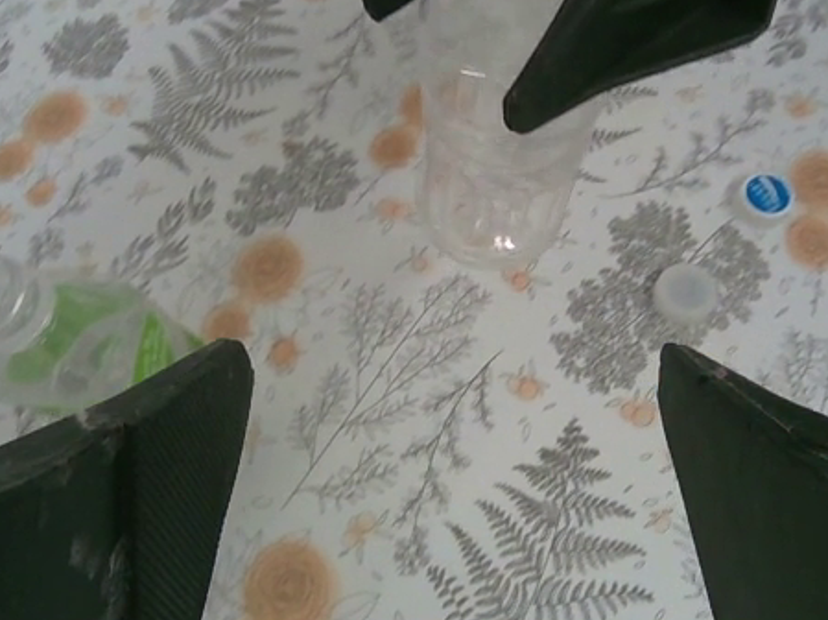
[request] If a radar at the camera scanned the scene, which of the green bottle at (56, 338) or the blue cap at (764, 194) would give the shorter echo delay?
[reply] the green bottle
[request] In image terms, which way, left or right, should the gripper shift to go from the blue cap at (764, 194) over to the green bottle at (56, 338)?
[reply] left
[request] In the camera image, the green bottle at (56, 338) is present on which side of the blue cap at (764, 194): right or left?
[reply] left
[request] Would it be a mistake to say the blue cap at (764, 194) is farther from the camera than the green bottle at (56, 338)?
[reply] no
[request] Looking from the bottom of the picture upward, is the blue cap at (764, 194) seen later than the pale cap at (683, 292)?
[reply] yes
